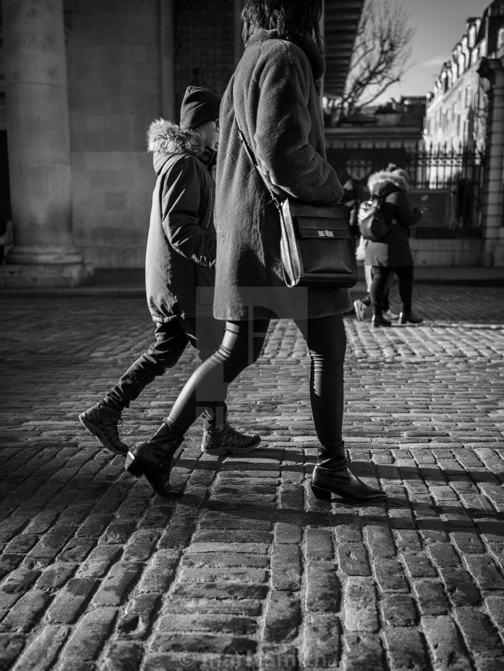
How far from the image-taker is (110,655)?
6.78 ft

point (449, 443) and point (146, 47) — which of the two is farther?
point (146, 47)

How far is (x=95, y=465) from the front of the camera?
3.74 m

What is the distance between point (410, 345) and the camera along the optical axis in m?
7.70

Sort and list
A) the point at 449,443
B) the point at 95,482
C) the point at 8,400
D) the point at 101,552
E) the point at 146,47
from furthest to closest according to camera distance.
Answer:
the point at 146,47
the point at 8,400
the point at 449,443
the point at 95,482
the point at 101,552

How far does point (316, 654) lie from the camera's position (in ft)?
6.81

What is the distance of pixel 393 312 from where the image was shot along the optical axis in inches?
412

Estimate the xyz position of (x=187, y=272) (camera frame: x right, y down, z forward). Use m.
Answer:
(-0.32, -0.31, 3.73)

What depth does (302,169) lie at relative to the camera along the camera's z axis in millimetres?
2846

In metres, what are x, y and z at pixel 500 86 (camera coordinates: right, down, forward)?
(6.74, -6.77, 20.53)

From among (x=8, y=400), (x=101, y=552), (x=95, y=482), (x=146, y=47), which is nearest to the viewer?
(x=101, y=552)

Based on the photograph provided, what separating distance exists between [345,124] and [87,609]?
29.0m

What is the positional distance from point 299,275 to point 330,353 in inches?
15.9

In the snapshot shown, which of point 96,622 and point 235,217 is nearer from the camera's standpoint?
point 96,622

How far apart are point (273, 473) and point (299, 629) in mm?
1432

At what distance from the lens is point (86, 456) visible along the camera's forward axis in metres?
3.90

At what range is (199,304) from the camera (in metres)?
3.74

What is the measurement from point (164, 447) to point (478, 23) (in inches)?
2151

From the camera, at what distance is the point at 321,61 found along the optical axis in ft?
9.98

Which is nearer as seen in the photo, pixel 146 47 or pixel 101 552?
pixel 101 552

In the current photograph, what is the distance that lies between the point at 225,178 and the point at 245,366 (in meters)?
0.79

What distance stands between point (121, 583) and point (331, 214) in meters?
1.57

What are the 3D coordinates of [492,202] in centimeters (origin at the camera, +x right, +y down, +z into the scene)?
(645, -356, 2028)
